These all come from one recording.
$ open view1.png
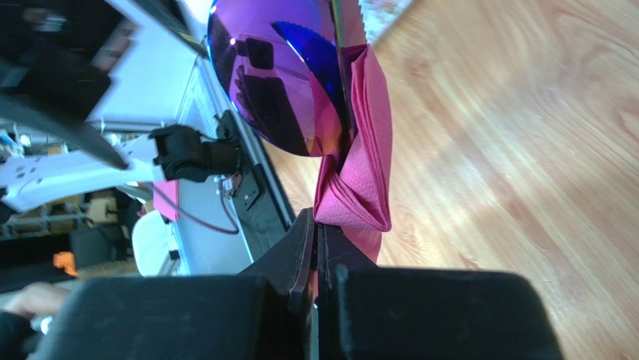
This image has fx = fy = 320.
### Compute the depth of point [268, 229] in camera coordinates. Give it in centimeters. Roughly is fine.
approximately 55 centimetres

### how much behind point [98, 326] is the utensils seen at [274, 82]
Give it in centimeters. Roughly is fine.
approximately 8 centimetres

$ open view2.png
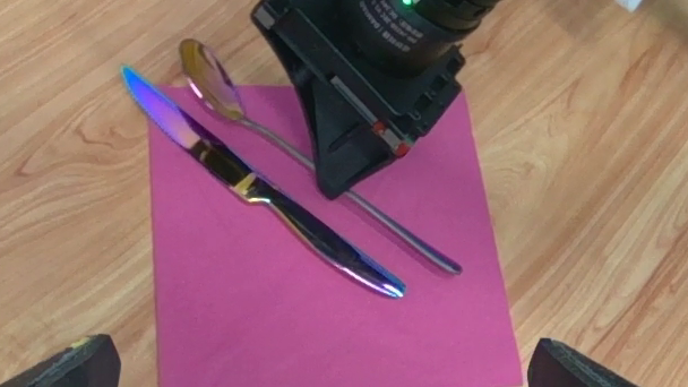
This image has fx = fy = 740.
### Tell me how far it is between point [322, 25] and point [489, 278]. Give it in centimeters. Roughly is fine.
approximately 19 centimetres

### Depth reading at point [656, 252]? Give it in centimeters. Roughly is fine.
approximately 47 centimetres

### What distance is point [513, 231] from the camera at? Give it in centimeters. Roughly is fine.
approximately 46 centimetres

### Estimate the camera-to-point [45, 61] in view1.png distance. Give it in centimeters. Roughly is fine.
approximately 22 centimetres

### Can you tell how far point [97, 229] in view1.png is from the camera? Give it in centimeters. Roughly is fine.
approximately 357 centimetres

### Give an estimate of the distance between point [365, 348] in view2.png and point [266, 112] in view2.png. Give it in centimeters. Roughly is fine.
approximately 16 centimetres

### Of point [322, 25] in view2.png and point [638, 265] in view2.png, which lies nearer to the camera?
point [322, 25] in view2.png

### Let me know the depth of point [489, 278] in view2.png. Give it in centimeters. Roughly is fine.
approximately 44 centimetres

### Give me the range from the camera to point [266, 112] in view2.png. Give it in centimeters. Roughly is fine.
approximately 46 centimetres

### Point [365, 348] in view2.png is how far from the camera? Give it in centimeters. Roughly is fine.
approximately 40 centimetres

